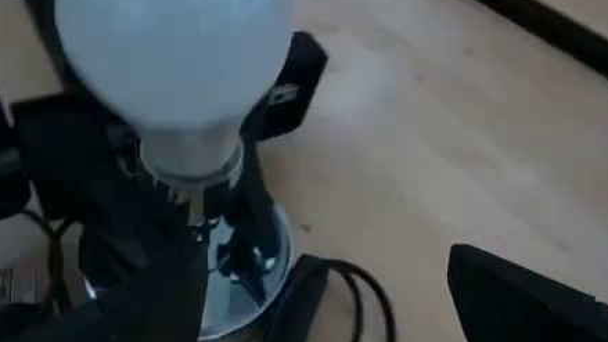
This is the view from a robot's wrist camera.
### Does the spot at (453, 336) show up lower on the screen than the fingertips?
yes

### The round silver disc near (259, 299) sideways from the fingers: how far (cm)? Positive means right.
-2.3

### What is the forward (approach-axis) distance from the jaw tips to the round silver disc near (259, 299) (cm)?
7.2

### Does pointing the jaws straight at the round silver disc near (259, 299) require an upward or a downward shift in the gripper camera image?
down

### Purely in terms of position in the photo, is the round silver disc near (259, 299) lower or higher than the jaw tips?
lower

